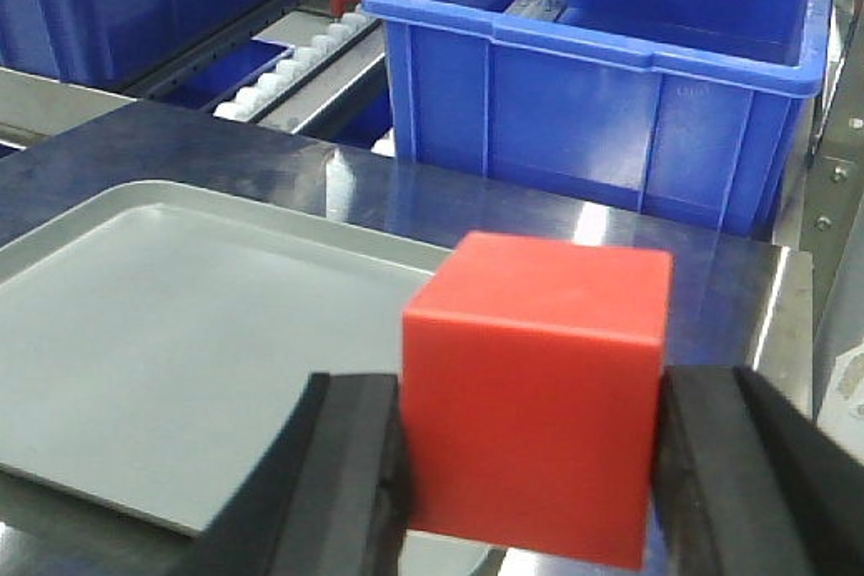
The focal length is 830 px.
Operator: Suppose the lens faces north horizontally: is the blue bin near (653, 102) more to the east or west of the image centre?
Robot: East
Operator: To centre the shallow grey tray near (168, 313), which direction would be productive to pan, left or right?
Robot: Left
